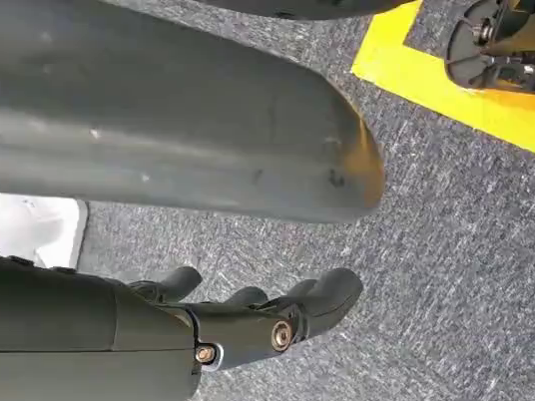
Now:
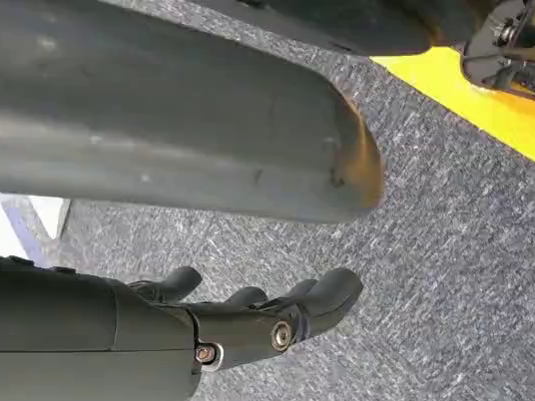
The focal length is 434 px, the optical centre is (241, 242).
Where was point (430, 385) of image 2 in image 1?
[463, 395]
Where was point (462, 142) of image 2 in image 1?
[459, 143]
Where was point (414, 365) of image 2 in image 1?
[443, 376]
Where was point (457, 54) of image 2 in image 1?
[440, 60]
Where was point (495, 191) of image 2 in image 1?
[499, 186]
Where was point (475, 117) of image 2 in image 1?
[468, 117]
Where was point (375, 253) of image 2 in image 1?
[387, 265]
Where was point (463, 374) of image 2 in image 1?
[496, 379]
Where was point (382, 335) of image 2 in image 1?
[406, 348]
